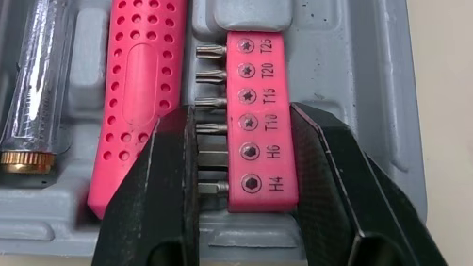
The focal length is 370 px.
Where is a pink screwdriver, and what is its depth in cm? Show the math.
Location: (146, 38)
Endpoints: (109, 43), (182, 51)
Size in the image = √((182 − 109)² + (51 − 43)²) = 73 px
Physical size ≈ 2.1 cm
Depth = focal length × physical size ÷ size in the image = 370 × 2.1 ÷ 73 = 10.6 cm
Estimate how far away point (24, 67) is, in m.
0.105
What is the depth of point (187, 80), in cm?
10.8
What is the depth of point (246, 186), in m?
0.087
